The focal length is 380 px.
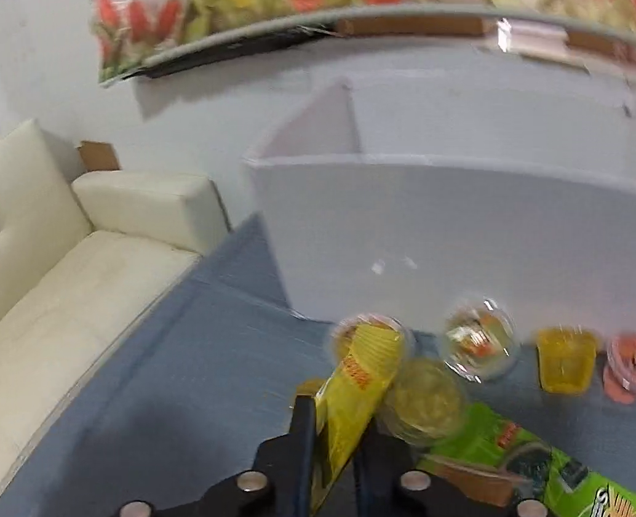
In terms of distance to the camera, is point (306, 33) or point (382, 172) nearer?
point (382, 172)

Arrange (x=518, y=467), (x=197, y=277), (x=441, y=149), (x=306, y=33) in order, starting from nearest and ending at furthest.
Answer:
1. (x=518, y=467)
2. (x=197, y=277)
3. (x=441, y=149)
4. (x=306, y=33)

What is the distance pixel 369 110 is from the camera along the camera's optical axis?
1.143 ft

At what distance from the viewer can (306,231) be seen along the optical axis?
0.673ft

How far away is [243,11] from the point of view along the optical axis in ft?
1.551

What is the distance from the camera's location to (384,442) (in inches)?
3.48

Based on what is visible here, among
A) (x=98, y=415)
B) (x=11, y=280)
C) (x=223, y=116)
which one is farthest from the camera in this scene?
(x=11, y=280)

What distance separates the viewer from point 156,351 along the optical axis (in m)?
0.256

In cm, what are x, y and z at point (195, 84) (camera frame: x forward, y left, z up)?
(66.8, 24.0, 35.2)

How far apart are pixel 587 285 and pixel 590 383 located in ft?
0.210

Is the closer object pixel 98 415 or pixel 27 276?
pixel 98 415

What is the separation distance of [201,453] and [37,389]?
2.186ft

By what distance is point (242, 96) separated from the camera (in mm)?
635

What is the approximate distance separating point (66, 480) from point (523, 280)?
30.7 centimetres

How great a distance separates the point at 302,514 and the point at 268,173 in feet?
0.516

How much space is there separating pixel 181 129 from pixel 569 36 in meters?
0.780

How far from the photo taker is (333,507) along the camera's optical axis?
0.153 metres

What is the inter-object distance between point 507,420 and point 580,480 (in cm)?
5.1

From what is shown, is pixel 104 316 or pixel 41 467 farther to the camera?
pixel 104 316

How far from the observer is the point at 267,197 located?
0.198 metres

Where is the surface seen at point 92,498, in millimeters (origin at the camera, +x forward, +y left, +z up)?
(167, 142, -141)

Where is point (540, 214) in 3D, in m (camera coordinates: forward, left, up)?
(0.151, -0.101, 0.023)

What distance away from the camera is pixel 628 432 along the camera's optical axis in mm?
141
